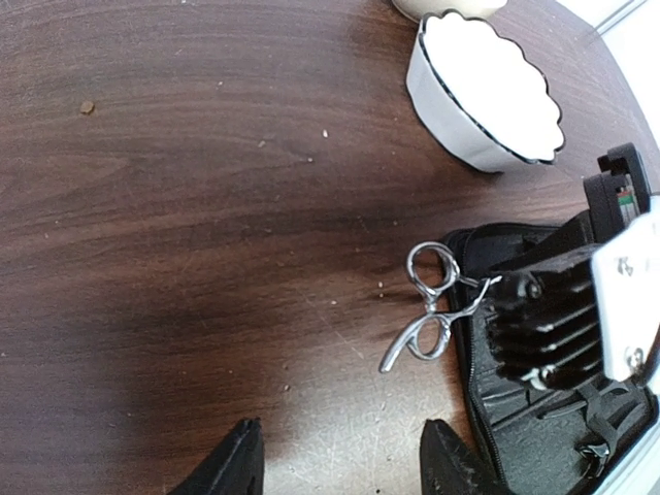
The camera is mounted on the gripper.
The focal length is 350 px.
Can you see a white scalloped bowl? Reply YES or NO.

YES

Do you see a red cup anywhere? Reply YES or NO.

NO

